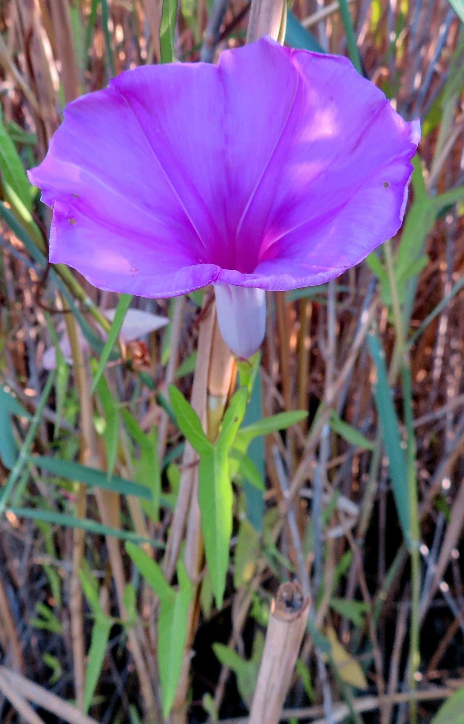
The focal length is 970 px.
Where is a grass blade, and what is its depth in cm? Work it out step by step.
Pixel: (111, 337)
Endpoints: (91, 394), (127, 294)
Span in the image = √((127 − 91)² + (394 − 294)²) = 106 px
Physical span ≈ 2.4 cm
Distance from the camera = focal length × physical span / span in the image = 970 × 2.4 / 106 = 22.0 cm
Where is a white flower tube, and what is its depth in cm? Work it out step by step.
Pixel: (241, 318)
Endpoints: (235, 286), (248, 356)
Span in the image = √((248 − 235)² + (356 − 286)²) = 71 px
Physical span ≈ 1.5 cm
Distance from the camera = focal length × physical span / span in the image = 970 × 1.5 / 71 = 20.5 cm
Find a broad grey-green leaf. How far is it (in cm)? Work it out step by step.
Pixel: (88, 476)
Endpoints: (29, 458), (149, 494)
Span in the image = √((149 − 29)² + (494 − 458)²) = 125 px
Physical span ≈ 3.6 cm
Distance from the camera = focal length × physical span / span in the image = 970 × 3.6 / 125 = 27.9 cm
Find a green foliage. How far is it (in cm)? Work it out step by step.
Pixel: (212, 481)
Endpoints: (173, 385), (221, 605)
Span in the image = √((221 − 173)² + (605 − 385)²) = 225 px
Physical span ≈ 5.2 cm
Distance from the camera = focal length × physical span / span in the image = 970 × 5.2 / 225 = 22.4 cm
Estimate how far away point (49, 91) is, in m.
0.257
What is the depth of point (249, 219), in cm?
20.7
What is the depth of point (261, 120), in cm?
19.2
